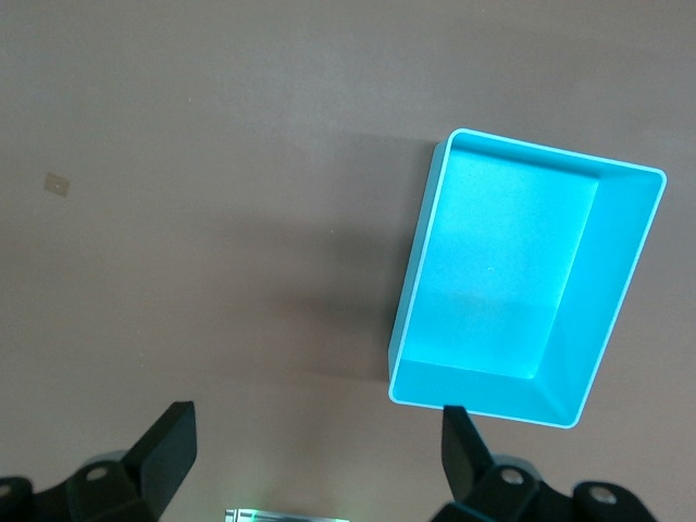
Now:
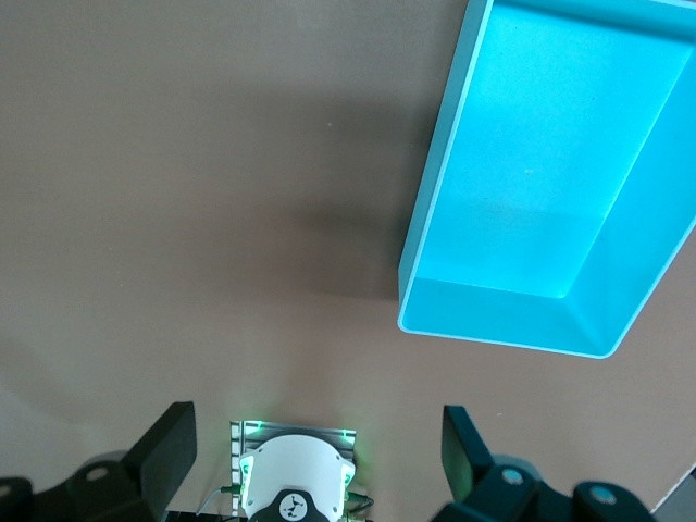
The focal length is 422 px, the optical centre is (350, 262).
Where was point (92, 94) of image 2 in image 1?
[147, 205]
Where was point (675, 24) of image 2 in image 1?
[580, 166]
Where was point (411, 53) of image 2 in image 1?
[394, 181]
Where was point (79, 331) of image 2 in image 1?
[93, 411]
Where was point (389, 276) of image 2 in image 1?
[380, 359]
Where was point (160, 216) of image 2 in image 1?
[185, 304]
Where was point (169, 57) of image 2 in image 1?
[210, 180]
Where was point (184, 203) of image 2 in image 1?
[207, 293]
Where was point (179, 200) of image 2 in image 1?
[204, 290]
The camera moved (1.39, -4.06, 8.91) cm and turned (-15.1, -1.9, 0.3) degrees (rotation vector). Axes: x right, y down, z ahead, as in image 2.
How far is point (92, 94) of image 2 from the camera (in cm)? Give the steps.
Match in image 1: (147, 205)
Lens distortion: small
With the camera's turn undone = (147, 205) rotated by (15.1, 1.9, -0.3) degrees = (149, 88)
Disparity in x = 149 - 92 = 57 px
Pixels from centre = 149 - 350 = -201 px
Depth = (focal length * move right - pixels from centre * move ahead) / disparity = (422 * 1.39 - (-201) * 8.91) / 57 = (586.58 - (-1790.91)) / 57 = 2377.49 / 57 = 41.7 cm
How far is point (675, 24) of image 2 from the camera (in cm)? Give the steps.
Match in image 1: (580, 166)
Lens distortion: small
With the camera's turn undone = (580, 166) rotated by (15.1, 1.9, -0.3) degrees = (623, 33)
Disparity in x = 623 - 675 = -52 px
Pixels from centre = 623 - 350 = 273 px
Depth = (focal length * move right - pixels from centre * move ahead) / disparity = (422 * 1.39 - 273 * 8.91) / (-52) = (586.58 - 2432.43) / (-52) = -1845.85 / (-52) = 35.5 cm
